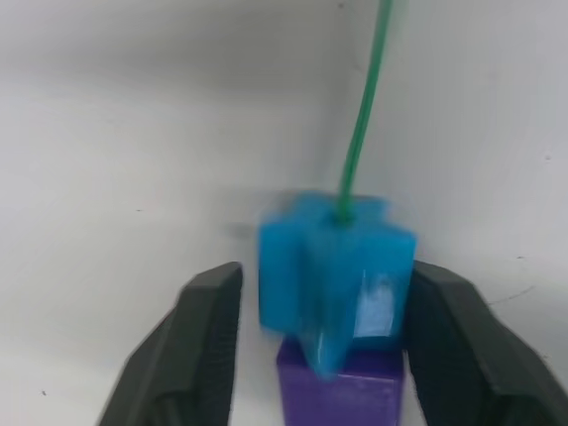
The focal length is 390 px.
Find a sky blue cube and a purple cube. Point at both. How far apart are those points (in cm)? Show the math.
Sky blue cube: at (333, 271), depth ≈ 7.5 cm
Purple cube: at (342, 401), depth ≈ 8.6 cm
Offset in the image plane ≈ 3.0 cm
Depth offset = 8.6 - 7.5 = 1.1 cm
Straight-line distance = sqrt(offset in the image plane^2 + depth offset^2) = sqrt(3.0^2 + 1.1^2) = 3.2 cm
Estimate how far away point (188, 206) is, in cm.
10.4
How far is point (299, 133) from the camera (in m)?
0.090
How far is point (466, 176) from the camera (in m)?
0.086
